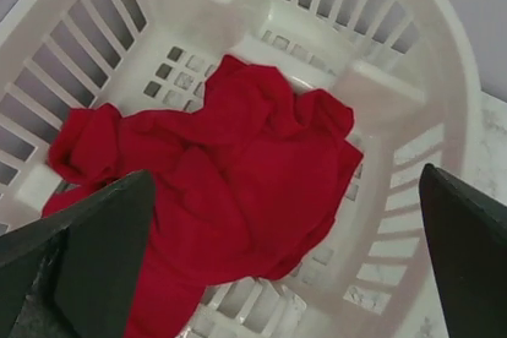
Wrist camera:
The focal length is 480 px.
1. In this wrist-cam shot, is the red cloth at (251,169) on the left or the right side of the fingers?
left
